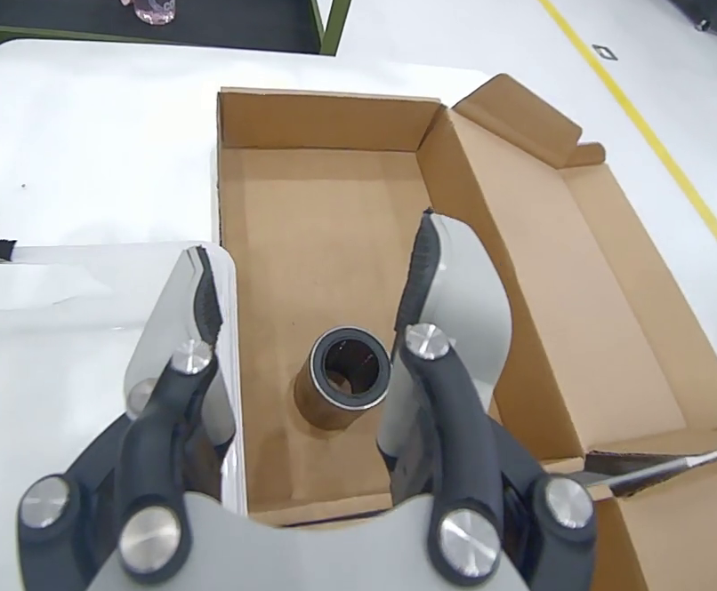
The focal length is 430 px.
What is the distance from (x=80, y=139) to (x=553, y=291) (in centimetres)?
43.4

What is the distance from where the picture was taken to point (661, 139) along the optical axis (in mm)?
1835

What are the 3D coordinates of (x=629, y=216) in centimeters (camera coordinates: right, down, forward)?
(31.3, -9.1, 50.0)

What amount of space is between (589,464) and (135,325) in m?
0.32

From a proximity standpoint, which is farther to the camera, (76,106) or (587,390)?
(76,106)

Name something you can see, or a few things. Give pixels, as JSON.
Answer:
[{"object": "dark metal sleeve", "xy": [349, 379]}]

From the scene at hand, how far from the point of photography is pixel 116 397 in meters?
0.28

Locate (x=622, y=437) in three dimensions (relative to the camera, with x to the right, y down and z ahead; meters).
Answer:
(0.184, 0.100, 0.315)

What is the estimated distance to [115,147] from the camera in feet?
1.20

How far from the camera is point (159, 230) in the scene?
34.4 cm

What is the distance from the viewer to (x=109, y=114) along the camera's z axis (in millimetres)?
381

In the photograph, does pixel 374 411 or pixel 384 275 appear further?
pixel 384 275

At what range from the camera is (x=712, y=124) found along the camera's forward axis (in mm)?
2074

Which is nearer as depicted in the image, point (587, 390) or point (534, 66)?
point (587, 390)

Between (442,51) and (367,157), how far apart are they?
156.5 cm

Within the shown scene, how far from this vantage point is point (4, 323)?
0.881ft

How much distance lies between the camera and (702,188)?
173.5cm

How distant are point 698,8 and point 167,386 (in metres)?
4.25
